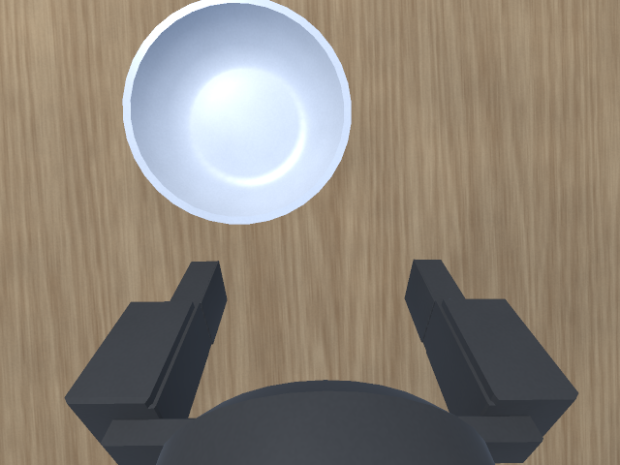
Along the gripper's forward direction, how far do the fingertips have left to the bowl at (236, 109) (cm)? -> Roughly 4.3 cm ahead of the tips.
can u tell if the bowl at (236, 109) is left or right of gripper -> Left, judging by the image.
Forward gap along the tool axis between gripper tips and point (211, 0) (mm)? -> About 50 mm.
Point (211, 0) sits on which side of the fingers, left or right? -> left
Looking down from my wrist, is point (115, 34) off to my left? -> yep
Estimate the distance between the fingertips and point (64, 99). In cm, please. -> The fingertips are 13.8 cm from point (64, 99).
